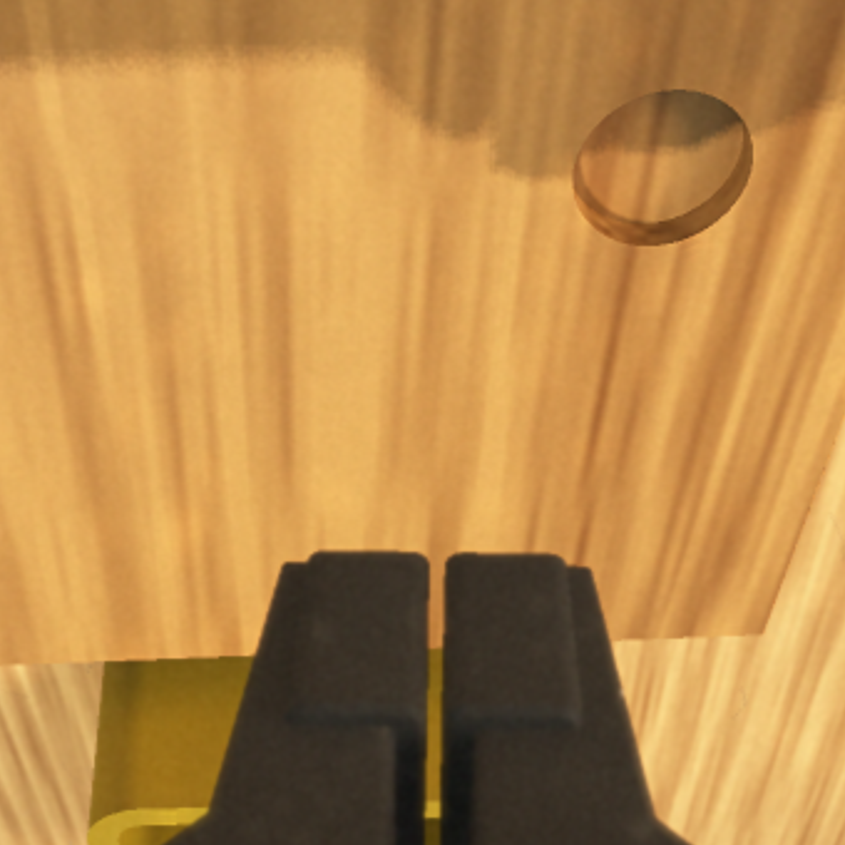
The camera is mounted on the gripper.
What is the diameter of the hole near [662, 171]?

approximately 0.9 in

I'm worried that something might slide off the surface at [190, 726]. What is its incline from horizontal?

approximately 90 deg

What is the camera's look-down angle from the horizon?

approximately 46 deg

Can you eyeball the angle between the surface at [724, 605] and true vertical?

approximately 90 deg

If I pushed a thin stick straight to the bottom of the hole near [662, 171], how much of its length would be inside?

approximately 0.2 in

